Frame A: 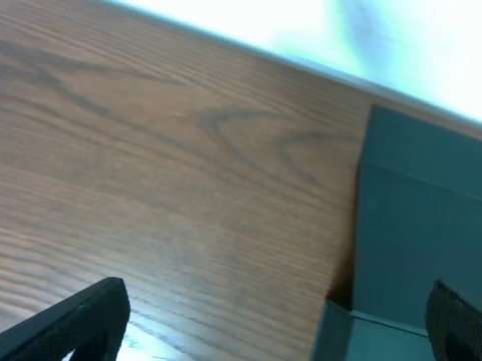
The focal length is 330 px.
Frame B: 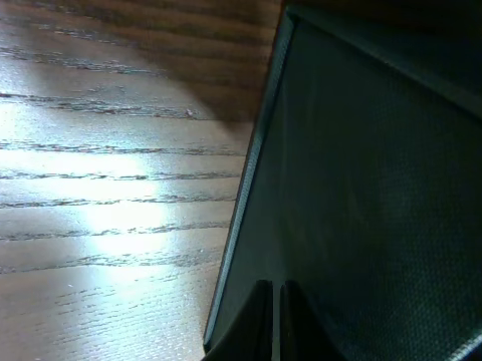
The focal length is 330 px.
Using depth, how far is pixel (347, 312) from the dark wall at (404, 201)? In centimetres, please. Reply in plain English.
Approximately 3.2 cm.
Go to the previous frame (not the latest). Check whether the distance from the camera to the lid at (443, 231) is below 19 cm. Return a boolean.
false
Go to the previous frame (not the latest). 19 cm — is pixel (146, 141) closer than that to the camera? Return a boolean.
false
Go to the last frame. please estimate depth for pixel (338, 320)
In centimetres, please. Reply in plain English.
7.9 cm.
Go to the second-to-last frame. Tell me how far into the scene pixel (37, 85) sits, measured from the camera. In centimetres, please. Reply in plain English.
38.5 cm, roughly.
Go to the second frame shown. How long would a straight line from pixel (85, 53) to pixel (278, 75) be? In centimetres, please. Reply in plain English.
Looks like 5.0 cm.
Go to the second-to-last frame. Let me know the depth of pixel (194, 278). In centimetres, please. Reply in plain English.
35.6 cm.
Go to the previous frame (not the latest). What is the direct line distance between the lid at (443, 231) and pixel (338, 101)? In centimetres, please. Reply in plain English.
I'd say 19.4 cm.
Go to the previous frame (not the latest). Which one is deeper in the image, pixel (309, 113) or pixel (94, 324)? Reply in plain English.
Pixel (309, 113) lies farther out.
